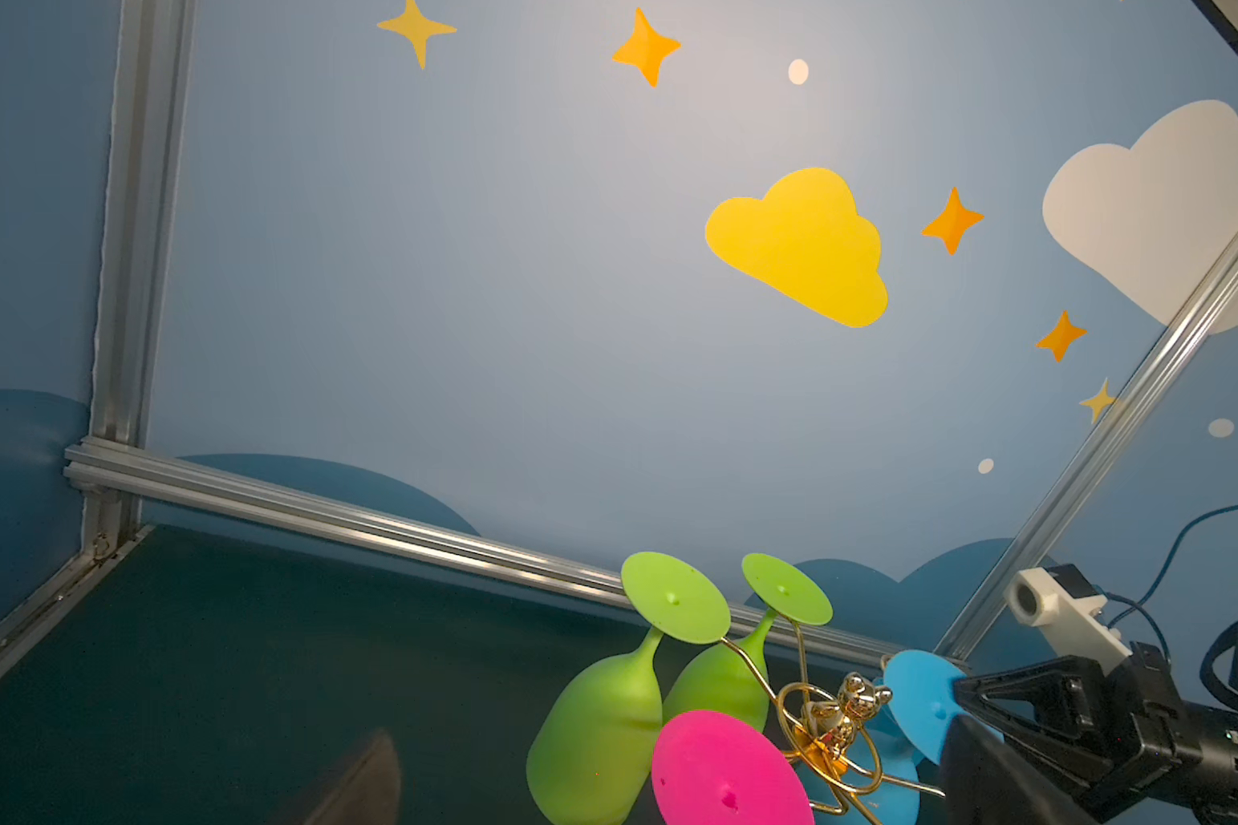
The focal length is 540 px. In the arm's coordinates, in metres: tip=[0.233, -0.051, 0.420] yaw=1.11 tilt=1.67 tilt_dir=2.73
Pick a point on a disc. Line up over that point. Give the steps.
Disc: at (732, 798)
Spot straight below the gripper: below the picture
Offset right in the picture ≈ 0.087 m
Offset up in the picture ≈ 0.099 m
Picture right, in the arm's axes = (cos(yaw), sin(yaw)) = (cos(1.11), sin(1.11)) = (0.445, 0.896)
Picture up, in the arm's axes = (-sin(yaw), cos(yaw)) = (-0.896, 0.445)
Move = offset right × picture right + offset up × picture up = 0.087 × (0.445, 0.896) + 0.099 × (-0.896, 0.445) = (-0.050, 0.122) m
New position = tip + move = (0.233, -0.051) + (-0.050, 0.122) = (0.183, 0.071) m
Distance to move = √((-0.050)² + 0.122²) = 0.132 m
Already lined up (within 0.02 m)? 0.132 ≥ 0.02, so no
